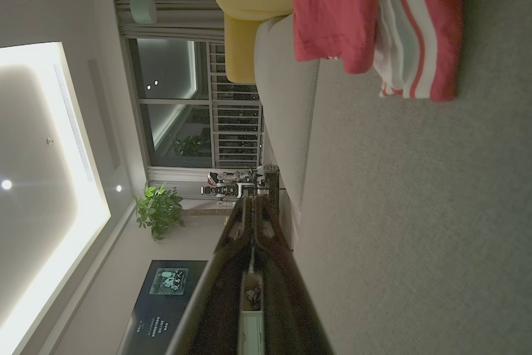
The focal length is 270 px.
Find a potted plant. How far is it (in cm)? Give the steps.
Position in the image: (158, 207)
Endpoints: (138, 223), (180, 196)
Size in the image = sqrt((180 - 138)**2 + (223 - 196)**2) = 50 px
Physical size ~ 68.7 cm
Depth = focal length * physical size / size in the image = 270 * 68.7 / 50 = 371.0 cm
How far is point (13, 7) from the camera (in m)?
2.211
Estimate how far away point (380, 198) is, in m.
0.221
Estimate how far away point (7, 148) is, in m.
2.181
